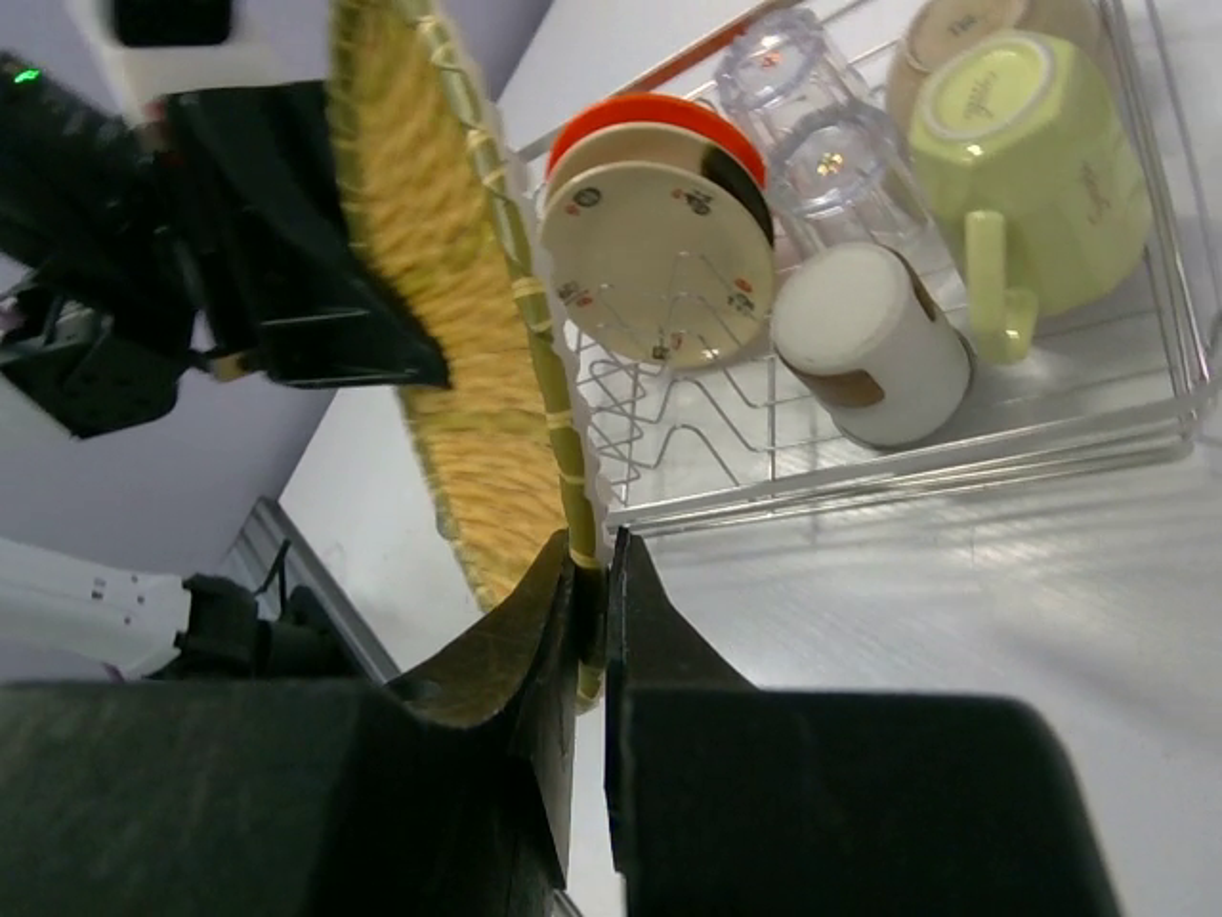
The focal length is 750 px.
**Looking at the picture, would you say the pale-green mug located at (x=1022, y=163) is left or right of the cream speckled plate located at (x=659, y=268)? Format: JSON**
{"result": "right"}

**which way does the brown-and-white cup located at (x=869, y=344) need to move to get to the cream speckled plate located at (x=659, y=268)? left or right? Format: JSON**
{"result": "left"}

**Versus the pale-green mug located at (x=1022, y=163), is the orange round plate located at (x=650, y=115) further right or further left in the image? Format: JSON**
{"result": "left"}

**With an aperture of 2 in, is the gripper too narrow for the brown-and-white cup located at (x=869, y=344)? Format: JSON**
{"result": true}

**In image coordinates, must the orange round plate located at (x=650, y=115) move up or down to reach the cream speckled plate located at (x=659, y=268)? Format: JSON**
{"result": "down"}

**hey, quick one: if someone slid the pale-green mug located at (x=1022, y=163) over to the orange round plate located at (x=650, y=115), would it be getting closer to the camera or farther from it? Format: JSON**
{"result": "farther"}

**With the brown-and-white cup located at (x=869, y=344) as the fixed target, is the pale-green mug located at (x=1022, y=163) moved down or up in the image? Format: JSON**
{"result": "down"}

